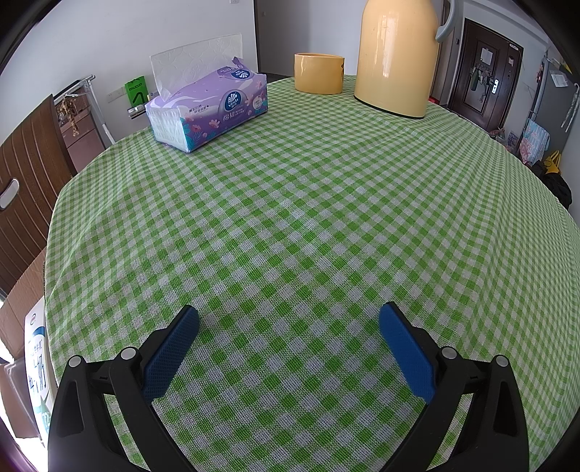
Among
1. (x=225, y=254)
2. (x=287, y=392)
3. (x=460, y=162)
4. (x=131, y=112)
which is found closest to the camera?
(x=287, y=392)

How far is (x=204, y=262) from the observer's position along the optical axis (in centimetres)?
13.6

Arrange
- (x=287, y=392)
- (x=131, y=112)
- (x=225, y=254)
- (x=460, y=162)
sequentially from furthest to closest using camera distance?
(x=131, y=112) → (x=460, y=162) → (x=225, y=254) → (x=287, y=392)

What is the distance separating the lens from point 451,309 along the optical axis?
11.1 cm

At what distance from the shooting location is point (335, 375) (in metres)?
0.10

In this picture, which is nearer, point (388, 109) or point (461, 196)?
point (461, 196)

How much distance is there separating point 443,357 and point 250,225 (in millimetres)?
137

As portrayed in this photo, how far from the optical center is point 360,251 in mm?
139

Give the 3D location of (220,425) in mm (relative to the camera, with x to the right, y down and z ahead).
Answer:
(-33, 89, 78)

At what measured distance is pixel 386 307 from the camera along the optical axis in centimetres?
10.0

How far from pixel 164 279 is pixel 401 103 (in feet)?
1.25

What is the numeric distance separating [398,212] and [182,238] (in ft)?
0.54

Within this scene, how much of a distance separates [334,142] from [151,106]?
223 mm

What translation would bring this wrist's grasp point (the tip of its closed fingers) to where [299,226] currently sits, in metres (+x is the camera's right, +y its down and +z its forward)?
(0.008, -0.046, 0.021)

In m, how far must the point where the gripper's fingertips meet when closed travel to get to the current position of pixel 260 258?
0.03

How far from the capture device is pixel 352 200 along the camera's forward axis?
0.17 meters

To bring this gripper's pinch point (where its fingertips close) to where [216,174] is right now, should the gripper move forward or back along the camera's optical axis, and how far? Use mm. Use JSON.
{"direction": "forward", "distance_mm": 58}

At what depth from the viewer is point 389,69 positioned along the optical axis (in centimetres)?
23.2

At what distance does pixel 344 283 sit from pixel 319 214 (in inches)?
2.19

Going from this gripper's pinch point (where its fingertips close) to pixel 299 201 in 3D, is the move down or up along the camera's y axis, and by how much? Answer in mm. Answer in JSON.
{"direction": "up", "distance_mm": 66}

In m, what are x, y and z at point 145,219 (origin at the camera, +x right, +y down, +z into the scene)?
(-0.120, -0.020, 0.160)

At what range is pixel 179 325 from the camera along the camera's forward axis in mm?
86

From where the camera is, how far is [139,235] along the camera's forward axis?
14.9 centimetres

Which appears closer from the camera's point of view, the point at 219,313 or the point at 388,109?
the point at 219,313

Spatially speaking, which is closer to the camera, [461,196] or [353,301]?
[353,301]

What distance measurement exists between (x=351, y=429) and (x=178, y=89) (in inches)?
12.30

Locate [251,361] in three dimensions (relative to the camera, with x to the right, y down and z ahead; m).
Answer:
(-0.019, 0.059, 0.101)
